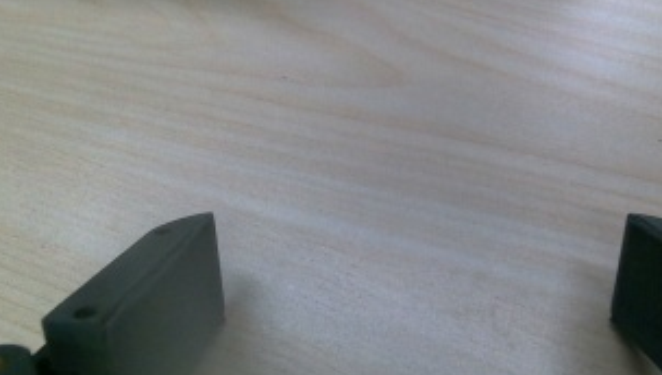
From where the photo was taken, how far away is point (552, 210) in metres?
0.111

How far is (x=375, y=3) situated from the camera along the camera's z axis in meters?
0.152

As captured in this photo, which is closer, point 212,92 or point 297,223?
point 297,223

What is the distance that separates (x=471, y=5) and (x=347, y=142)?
6.5cm

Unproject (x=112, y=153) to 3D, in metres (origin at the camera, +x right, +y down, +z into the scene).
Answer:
(-0.056, -0.009, 0.129)

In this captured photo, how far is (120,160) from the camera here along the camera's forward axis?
128mm

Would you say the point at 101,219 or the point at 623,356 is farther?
the point at 101,219

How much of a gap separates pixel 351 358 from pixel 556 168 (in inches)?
2.74

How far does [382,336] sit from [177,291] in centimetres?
4.5

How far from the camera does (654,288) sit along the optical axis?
0.242ft

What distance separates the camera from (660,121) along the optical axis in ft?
0.398

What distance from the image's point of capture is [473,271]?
0.105m

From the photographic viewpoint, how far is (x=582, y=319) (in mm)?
97

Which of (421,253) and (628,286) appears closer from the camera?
(628,286)

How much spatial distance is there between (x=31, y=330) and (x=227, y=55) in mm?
86

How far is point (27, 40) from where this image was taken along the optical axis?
0.502ft

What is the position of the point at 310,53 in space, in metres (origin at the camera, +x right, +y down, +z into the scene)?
(-0.006, -0.039, 0.142)

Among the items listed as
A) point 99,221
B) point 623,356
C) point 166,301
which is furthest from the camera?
point 99,221

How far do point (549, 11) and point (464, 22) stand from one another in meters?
0.028

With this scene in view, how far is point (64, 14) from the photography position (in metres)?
0.158

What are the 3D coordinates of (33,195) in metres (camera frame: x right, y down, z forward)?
(-0.073, 0.002, 0.124)

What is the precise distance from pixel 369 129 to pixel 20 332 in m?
0.092

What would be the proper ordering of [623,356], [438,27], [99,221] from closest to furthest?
[623,356] → [99,221] → [438,27]
